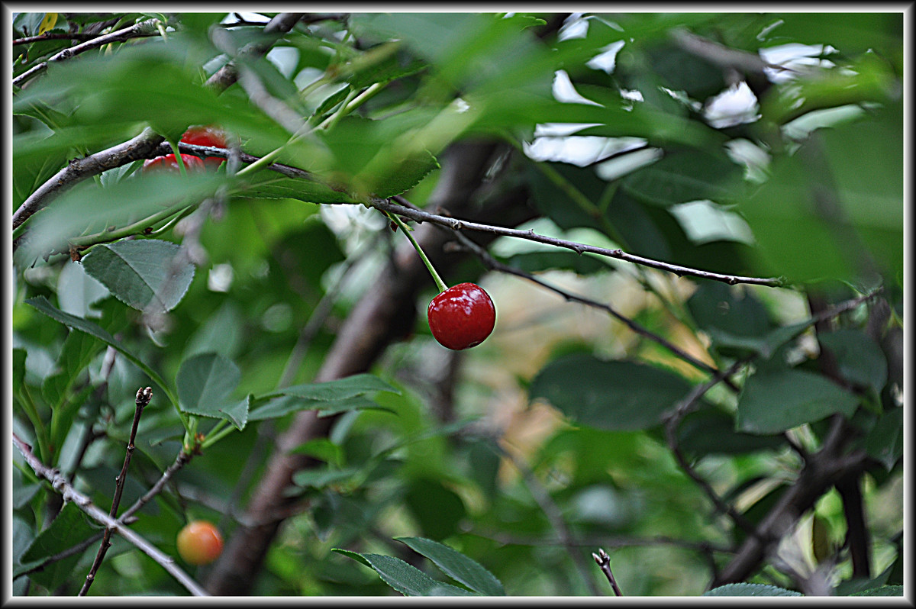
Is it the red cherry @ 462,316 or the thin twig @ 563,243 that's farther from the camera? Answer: The red cherry
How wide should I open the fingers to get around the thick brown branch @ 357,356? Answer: 2.1 cm
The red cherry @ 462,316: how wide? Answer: 1.8 cm
